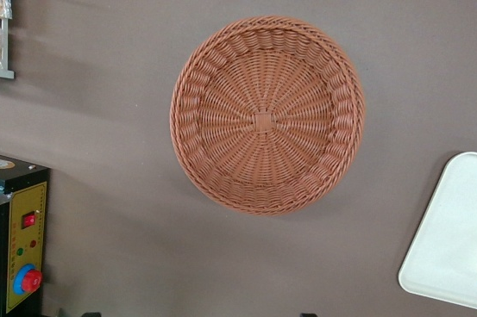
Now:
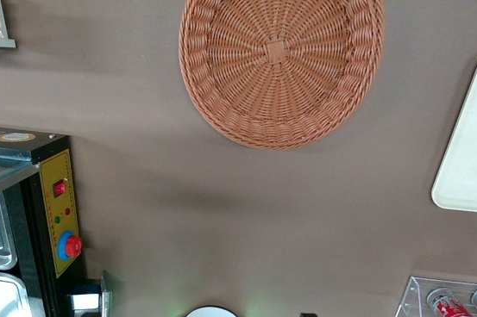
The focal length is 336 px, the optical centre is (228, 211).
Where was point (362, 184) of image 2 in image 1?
[333, 258]
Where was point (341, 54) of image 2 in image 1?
[323, 134]
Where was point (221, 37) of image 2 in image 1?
[213, 101]
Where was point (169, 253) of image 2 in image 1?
[132, 300]
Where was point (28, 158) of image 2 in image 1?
[1, 188]
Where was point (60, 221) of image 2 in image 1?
[23, 253]
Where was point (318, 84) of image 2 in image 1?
[300, 158]
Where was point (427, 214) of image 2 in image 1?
[392, 296]
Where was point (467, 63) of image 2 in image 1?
[437, 160]
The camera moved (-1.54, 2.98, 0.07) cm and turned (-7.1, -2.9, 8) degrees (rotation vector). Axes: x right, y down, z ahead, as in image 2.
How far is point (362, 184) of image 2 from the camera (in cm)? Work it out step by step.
In image 1: (333, 258)
Lens distortion: small
Without the rotation = (333, 258) rotated by (7.1, 2.9, -8) degrees = (354, 200)
Disparity in y = 200 - 184 = 16 px
Pixels from centre = 200 - 211 = -11 px
Depth = (focal length * move down - pixels from centre * move ahead) / disparity = (336 * 2.98 - (-11) * 0.07) / 16 = (1001.28 - (-0.77)) / 16 = 1002.05 / 16 = 62.6 cm
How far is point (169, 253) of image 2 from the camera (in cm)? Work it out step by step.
In image 1: (132, 300)
Lens distortion: small
Without the rotation = (132, 300) rotated by (7.1, 2.9, -8) degrees = (162, 267)
Disparity in y = 267 - 253 = 14 px
Pixels from centre = 267 - 211 = 56 px
Depth = (focal length * move down - pixels from centre * move ahead) / disparity = (336 * 2.98 - 56 * 0.07) / 14 = (1001.28 - 3.92) / 14 = 997.36 / 14 = 71.2 cm
